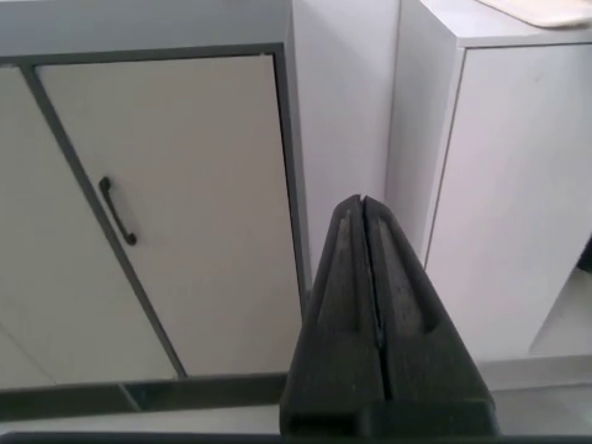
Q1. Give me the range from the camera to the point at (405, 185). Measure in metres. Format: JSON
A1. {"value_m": 0.523}

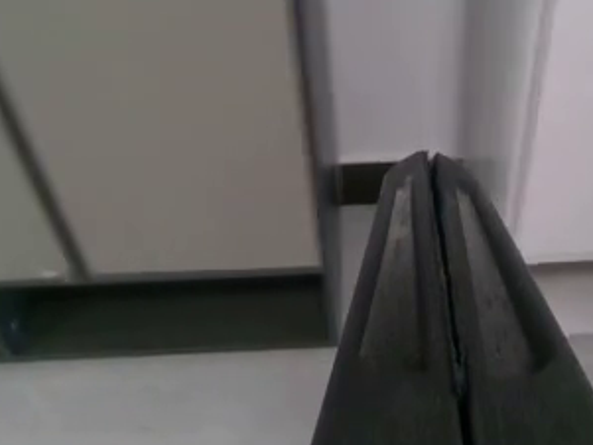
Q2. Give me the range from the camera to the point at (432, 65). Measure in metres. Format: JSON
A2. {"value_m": 0.633}

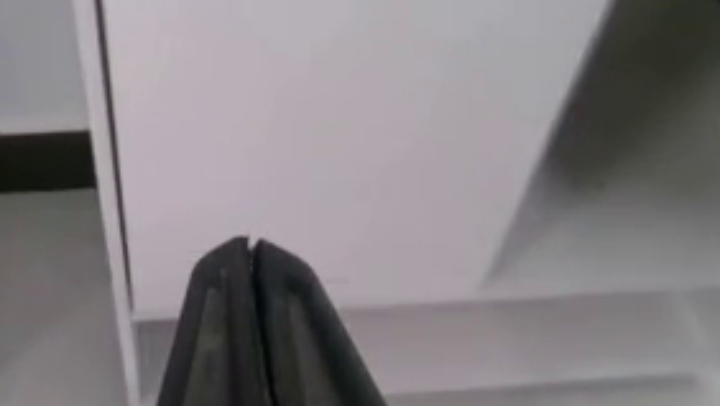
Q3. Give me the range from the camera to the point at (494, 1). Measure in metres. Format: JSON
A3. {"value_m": 0.334}

